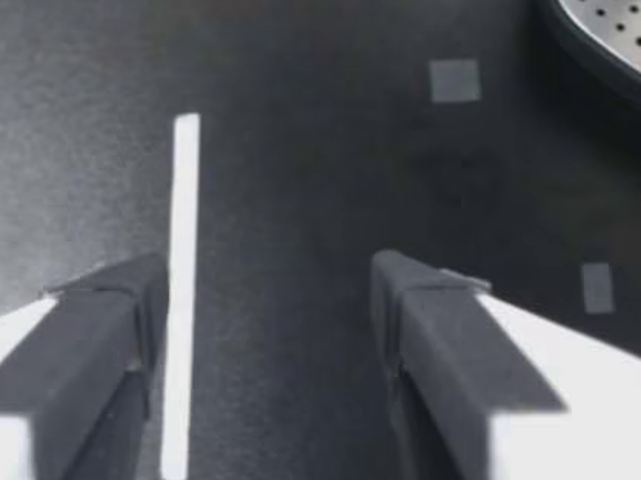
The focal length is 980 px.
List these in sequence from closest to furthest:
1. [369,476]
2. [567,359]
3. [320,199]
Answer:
[567,359] → [369,476] → [320,199]

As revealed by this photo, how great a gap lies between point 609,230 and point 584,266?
1.8 cm

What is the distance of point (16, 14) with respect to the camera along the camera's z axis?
0.422 meters

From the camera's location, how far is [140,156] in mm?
396

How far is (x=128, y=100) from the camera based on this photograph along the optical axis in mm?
405

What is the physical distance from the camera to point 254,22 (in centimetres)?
41.6

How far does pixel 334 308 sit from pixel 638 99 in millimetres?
138

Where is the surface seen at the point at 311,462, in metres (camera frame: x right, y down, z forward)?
(-0.003, 0.080, 0.349)

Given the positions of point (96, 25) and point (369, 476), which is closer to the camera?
point (369, 476)

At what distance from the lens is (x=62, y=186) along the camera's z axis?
0.392 m

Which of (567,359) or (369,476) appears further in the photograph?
(369,476)

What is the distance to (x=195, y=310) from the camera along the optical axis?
37.2cm

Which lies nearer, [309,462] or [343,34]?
[309,462]

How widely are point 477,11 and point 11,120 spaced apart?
199 millimetres

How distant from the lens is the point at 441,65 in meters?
0.406

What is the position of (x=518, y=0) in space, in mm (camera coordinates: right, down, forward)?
(82, -99, 416)

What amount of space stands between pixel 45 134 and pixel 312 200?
115mm

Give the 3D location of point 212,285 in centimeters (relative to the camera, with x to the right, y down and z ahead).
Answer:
(-4.1, 1.7, 37.5)

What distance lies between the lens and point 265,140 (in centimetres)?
39.6

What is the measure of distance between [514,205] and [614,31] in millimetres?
73

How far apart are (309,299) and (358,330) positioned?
0.022 meters

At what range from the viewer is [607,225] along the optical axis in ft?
1.246

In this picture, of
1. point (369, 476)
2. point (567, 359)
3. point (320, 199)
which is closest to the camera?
point (567, 359)
